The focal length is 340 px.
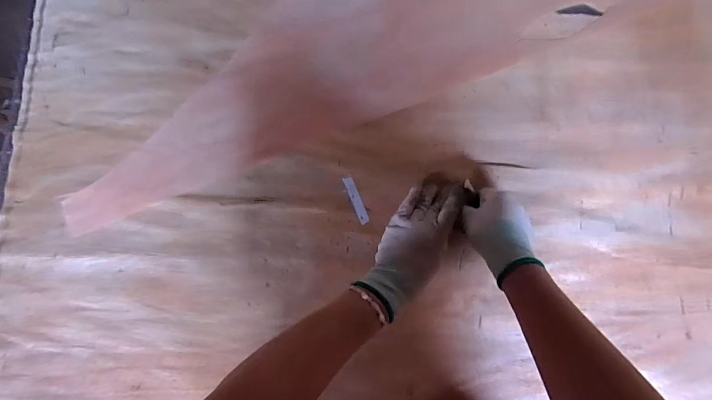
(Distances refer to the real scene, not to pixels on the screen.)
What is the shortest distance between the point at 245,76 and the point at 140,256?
312mm

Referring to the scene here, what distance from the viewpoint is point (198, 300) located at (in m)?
0.478

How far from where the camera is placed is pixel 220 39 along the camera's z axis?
54.1 centimetres

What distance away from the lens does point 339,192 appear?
496mm

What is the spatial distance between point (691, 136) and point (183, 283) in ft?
2.488

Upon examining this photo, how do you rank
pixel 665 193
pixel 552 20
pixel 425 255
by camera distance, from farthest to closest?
pixel 552 20 > pixel 665 193 > pixel 425 255

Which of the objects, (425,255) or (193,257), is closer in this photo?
(425,255)

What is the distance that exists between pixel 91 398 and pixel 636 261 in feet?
2.599

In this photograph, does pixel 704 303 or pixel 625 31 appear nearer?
pixel 704 303

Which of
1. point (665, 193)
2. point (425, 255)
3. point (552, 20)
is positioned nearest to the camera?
point (425, 255)

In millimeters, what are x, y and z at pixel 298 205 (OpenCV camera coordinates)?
(-84, 9, 492)

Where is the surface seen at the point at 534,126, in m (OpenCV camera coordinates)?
(0.261, -0.107, 0.496)

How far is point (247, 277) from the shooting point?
0.475 metres

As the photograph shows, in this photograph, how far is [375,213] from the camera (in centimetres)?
48.8

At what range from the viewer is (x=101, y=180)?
20.39 inches

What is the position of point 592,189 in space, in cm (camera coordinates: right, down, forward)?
(33.5, -1.5, 48.0)

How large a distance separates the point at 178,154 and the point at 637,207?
2.211 ft

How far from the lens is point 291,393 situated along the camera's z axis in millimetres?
303

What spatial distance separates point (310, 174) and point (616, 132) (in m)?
0.449

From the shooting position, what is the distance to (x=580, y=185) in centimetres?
48.1

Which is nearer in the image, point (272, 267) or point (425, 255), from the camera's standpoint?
point (425, 255)

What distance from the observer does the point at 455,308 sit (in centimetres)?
46.6

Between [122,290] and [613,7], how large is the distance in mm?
858
